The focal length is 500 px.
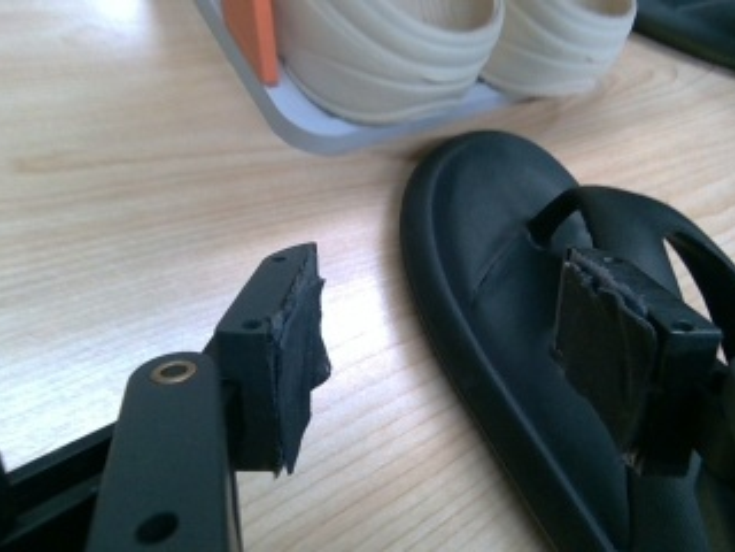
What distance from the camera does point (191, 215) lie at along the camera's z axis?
0.18 meters

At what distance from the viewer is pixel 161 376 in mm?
70

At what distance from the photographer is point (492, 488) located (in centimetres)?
17.4

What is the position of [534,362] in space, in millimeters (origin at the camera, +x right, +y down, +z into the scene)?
(63, 32, 184)

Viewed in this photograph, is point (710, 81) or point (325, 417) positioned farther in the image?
point (710, 81)

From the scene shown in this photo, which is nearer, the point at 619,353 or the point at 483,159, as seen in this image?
the point at 619,353

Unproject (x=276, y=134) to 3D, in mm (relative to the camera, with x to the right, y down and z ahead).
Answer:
(-38, -60, 212)

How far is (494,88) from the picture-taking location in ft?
0.85

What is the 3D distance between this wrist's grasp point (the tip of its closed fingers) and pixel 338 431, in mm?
78

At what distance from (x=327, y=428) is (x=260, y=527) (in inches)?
1.36

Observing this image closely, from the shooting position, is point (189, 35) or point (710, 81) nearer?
point (189, 35)

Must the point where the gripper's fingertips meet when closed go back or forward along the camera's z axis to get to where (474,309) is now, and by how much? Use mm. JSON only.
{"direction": "forward", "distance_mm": 72}

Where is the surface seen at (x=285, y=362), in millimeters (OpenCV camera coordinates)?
(-13, 14, 81)

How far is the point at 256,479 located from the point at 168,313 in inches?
2.34

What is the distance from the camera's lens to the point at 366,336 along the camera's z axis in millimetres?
185

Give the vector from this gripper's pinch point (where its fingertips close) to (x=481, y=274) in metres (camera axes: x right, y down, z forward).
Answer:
(0.030, -0.002, 0.084)

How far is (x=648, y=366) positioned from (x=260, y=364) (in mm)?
58

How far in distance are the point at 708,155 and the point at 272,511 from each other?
354mm

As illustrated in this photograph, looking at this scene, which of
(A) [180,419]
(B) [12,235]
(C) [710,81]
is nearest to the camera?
(A) [180,419]

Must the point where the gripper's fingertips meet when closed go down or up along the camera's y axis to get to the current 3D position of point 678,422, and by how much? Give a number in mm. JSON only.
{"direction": "down", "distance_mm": 20}

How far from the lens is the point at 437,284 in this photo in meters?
0.18

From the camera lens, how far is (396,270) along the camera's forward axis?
0.20 meters

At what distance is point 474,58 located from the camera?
0.20 metres

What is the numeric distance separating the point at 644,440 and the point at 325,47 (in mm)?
172

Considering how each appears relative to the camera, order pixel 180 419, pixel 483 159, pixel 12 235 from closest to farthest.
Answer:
1. pixel 180 419
2. pixel 12 235
3. pixel 483 159

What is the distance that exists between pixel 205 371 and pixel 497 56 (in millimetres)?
226

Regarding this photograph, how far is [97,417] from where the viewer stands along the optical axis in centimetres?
14.5
